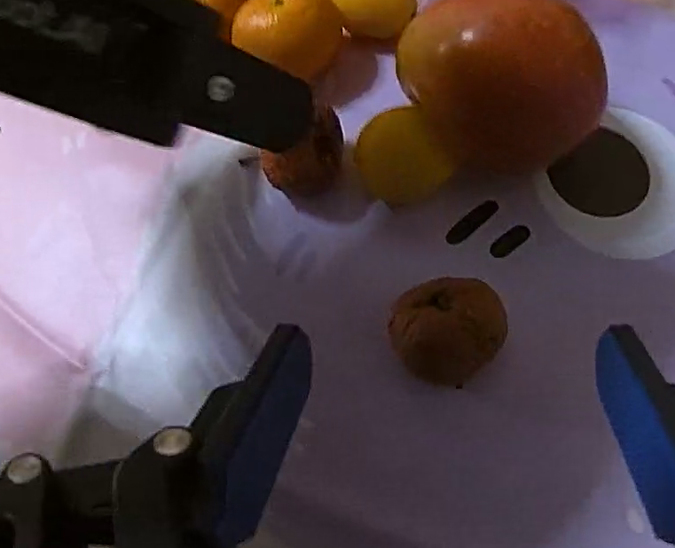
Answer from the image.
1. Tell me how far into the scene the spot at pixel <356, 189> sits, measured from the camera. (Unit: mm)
191 millimetres
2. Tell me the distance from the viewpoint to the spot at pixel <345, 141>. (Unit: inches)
7.9 inches
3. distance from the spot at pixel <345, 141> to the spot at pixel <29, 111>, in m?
0.175 metres
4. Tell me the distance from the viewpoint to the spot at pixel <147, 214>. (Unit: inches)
8.0 inches
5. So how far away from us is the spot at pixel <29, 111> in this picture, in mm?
243 millimetres
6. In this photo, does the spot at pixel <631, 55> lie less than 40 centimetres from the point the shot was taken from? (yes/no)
Yes
